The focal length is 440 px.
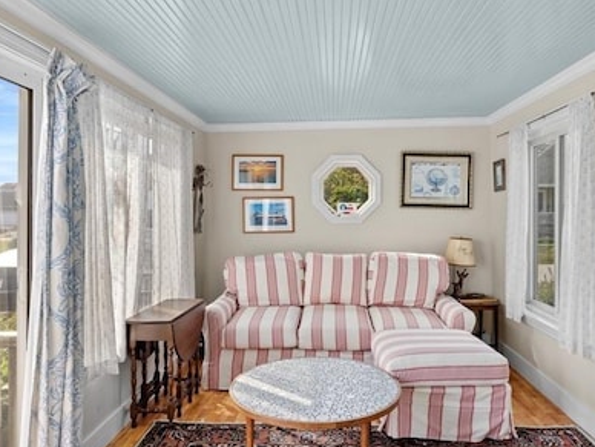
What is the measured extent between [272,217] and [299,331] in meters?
1.43

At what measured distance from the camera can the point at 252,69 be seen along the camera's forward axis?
113 inches

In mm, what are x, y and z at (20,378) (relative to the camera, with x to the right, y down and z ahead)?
(-1298, 730, 2170)

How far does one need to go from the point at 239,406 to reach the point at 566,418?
2.19 metres

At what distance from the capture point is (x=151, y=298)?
3.26m

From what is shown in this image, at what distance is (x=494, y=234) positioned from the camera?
13.5 ft

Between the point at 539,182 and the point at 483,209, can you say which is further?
the point at 483,209

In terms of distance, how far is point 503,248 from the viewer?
3972mm

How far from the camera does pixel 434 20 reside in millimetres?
2061

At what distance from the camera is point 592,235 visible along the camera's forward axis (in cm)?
253

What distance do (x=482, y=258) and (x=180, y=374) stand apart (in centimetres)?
293

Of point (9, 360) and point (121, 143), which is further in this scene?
point (121, 143)

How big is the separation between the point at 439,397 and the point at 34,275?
2243 mm

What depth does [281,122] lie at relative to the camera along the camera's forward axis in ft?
14.5

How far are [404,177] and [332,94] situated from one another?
4.28 feet

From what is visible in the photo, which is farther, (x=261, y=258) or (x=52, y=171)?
(x=261, y=258)

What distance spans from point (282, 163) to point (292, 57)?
6.14 ft

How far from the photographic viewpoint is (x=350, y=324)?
11.1 feet

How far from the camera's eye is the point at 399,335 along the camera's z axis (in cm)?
301

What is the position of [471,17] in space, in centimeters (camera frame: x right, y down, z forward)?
(84, -99, 203)

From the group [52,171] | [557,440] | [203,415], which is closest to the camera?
[52,171]

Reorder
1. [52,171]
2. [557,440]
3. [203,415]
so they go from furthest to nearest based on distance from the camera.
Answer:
[203,415] > [557,440] > [52,171]

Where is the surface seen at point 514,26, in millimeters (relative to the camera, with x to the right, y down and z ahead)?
(1101, -994, 2130)
